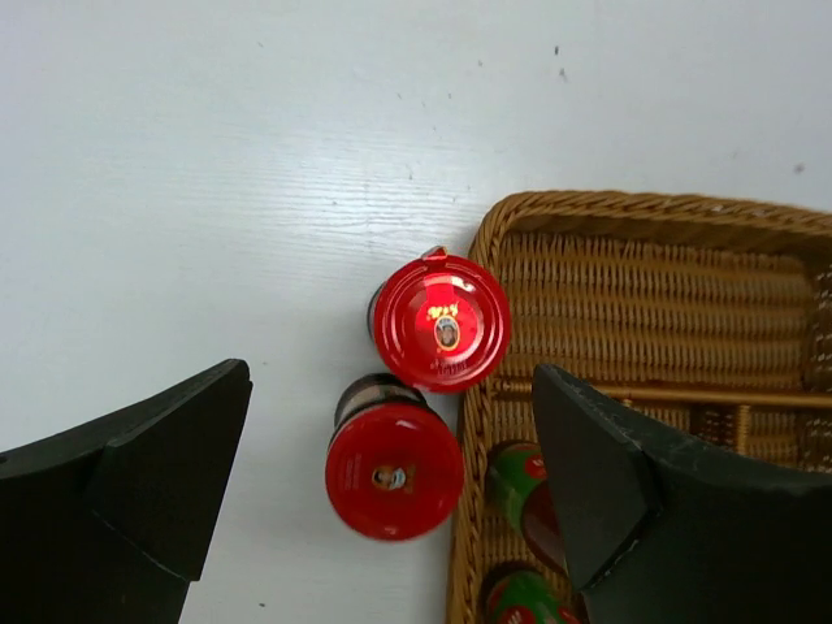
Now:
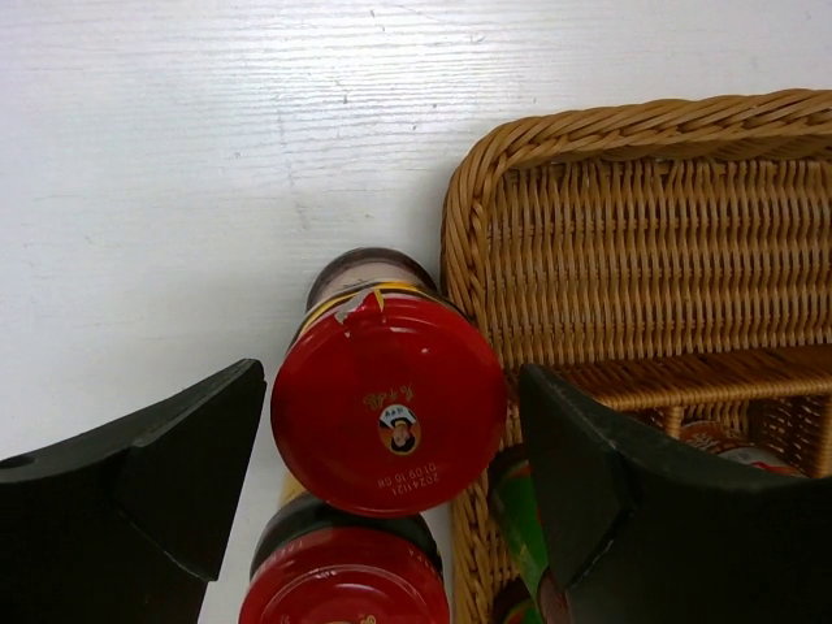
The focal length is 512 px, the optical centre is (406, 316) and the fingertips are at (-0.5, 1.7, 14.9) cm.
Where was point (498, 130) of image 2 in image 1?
[510, 197]
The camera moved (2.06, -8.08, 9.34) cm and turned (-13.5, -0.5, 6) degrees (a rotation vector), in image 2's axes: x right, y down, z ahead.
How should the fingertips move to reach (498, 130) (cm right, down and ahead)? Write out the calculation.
Same point in image 1: (510, 197)
Lens distortion: small
Without the rotation = (510, 197) rotated by (13.5, 0.5, -6) degrees = (503, 48)
Parallax in y = 48 - 130 = -82 px
Pixels from centre = 48 - 316 = -268 px
Depth = (focal length * move down - pixels from centre * move ahead) / parallax = (512 * (-8.08) - (-268) * 9.34) / (-82) = (-4136.96 - (-2503.12)) / (-82) = -1633.84 / (-82) = 19.9 cm
Right of the camera = (x - centre x) * depth / focal length = (498 - 406) * 19.9 / 512 = 3.6 cm
Down from the camera = (y - centre y) * depth / focal length = (130 - 316) * 19.9 / 512 = -7.2 cm
Offset = (right, down, depth) - fingertips = (3.6, -7.2, 19.9) - (-0.5, 1.7, 14.9) = (4.1, -8.9, 5.0) cm
Is that point where the fingertips would close? no
